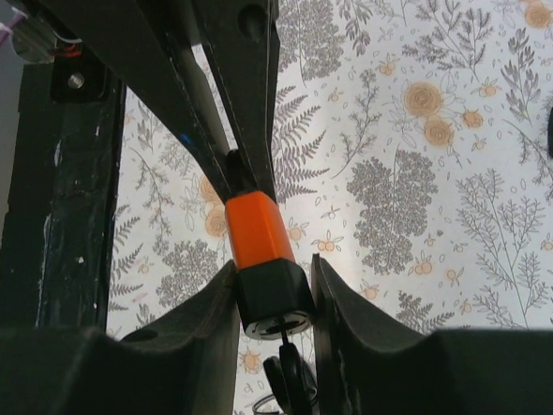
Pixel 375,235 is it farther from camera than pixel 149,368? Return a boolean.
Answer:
true
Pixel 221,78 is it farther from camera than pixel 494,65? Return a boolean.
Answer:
false
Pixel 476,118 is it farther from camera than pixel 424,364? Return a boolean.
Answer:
true
